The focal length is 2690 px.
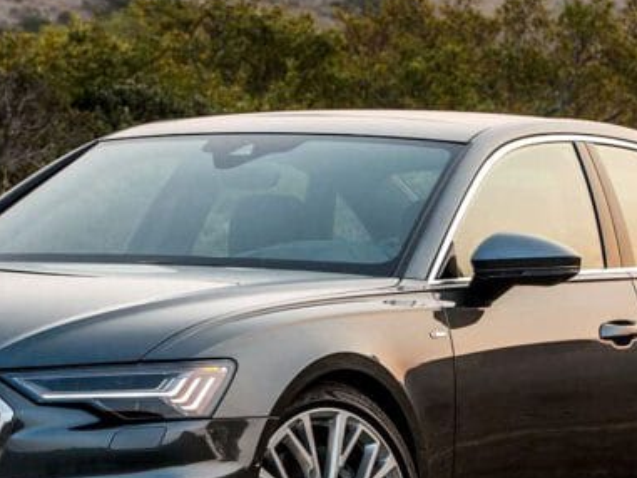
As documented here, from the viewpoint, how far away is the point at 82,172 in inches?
366

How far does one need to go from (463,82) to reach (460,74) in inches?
22.5

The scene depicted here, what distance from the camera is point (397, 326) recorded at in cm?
795

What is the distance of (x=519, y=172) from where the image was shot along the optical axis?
8.93m

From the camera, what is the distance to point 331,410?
765 centimetres

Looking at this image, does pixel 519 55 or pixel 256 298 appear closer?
pixel 256 298

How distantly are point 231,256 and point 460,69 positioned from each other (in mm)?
46471

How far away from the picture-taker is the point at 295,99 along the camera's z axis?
5268 cm

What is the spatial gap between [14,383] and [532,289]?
2.10m

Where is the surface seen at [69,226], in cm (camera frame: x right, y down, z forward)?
(-82, -4, 888)

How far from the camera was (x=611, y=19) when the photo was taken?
61298mm

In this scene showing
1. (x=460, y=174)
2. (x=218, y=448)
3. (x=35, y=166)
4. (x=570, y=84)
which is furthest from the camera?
(x=570, y=84)

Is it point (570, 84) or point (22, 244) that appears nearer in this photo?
point (22, 244)

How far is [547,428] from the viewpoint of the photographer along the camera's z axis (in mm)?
8550

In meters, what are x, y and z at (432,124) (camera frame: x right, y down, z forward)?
(0.38, -0.38, 9.02)

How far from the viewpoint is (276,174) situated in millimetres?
8726

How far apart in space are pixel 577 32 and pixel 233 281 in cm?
5341

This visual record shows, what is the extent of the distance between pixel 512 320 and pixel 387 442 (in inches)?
32.2

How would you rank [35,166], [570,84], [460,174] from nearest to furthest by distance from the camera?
1. [460,174]
2. [35,166]
3. [570,84]

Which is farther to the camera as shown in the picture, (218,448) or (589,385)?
(589,385)

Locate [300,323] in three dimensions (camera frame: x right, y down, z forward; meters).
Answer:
(-0.05, 0.24, 7.61)

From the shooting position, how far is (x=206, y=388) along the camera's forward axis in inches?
285

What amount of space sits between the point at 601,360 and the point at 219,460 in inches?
76.7
